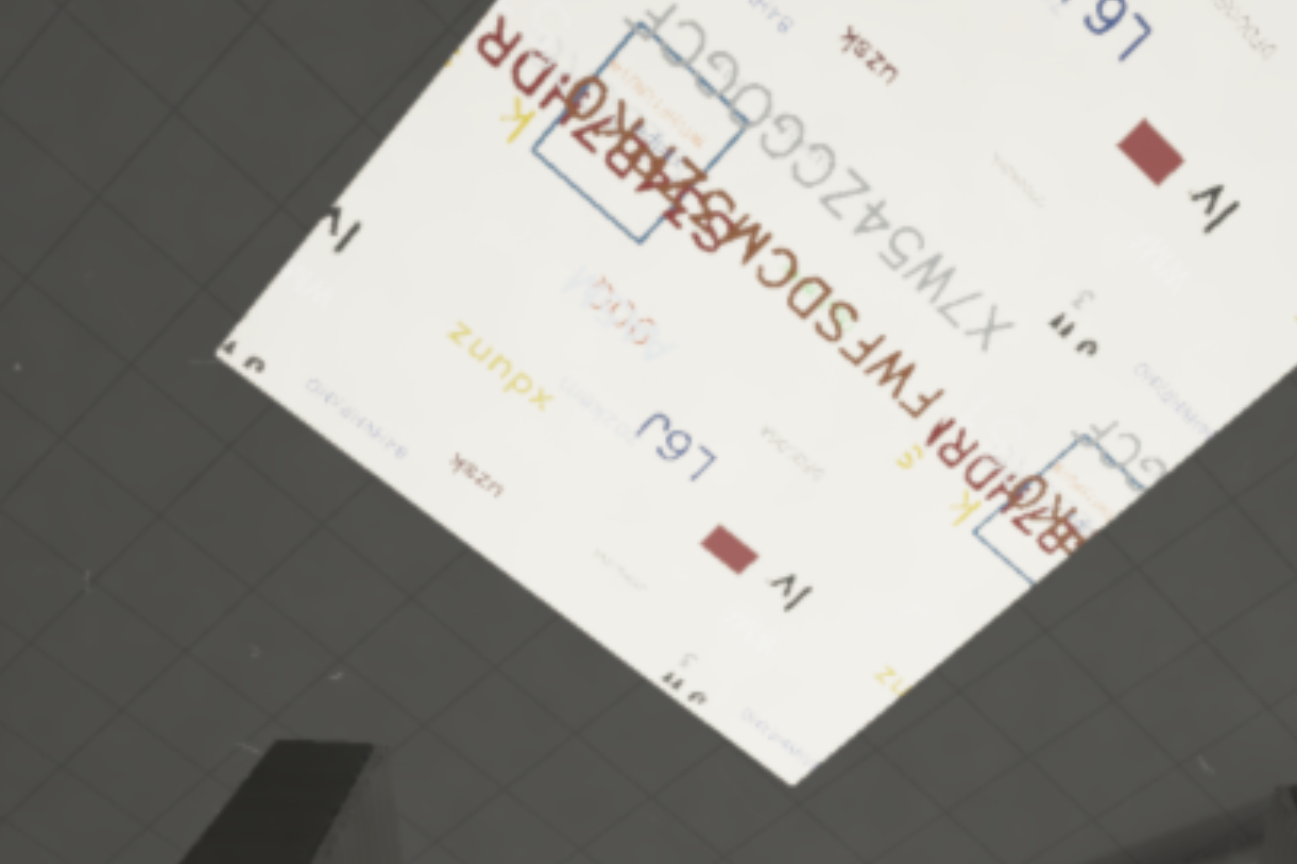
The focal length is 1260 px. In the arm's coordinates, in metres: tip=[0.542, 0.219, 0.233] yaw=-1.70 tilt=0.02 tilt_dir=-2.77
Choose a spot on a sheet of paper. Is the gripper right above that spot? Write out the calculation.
Sheet of paper: at (919, 154)
Where the gripper would land: (847, 172)
Offset right in the picture: about 0.018 m
Offset up in the picture: about 0.005 m
Picture right, in the arm's axes = (cos(yaw), sin(yaw)) = (cos(-1.70), sin(-1.70)) = (-0.129, -0.992)
Picture up, in the arm's axes = (-sin(yaw), cos(yaw)) = (0.992, -0.129)
Move = offset right * picture right + offset up * picture up = 0.018 * (-0.129, -0.992) + 0.005 * (0.992, -0.129) = (0.003, -0.019) m
Goal = tip + move = (0.542, 0.219) + (0.003, -0.019) = (0.545, 0.200) m
Length of the move = sqrt(0.003^2 + (-0.019)^2) = 0.019 m
Lined up (within 0.02 m)? 0.019 < 0.02, so yes
